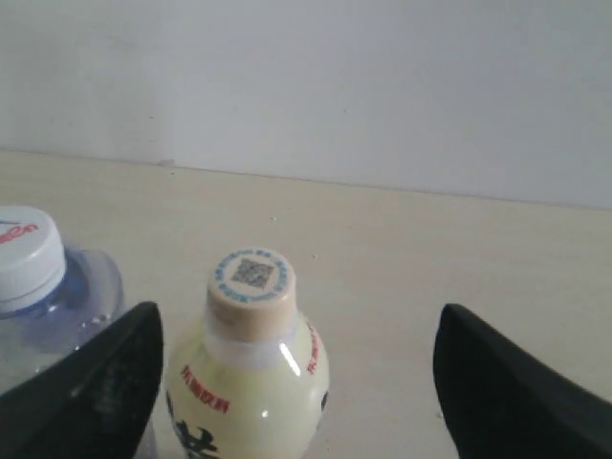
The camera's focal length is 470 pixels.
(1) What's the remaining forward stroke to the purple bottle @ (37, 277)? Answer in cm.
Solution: The purple bottle @ (37, 277) is 2.7 cm ahead.
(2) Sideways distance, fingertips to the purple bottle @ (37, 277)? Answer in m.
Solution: It comes to 0.080 m left.
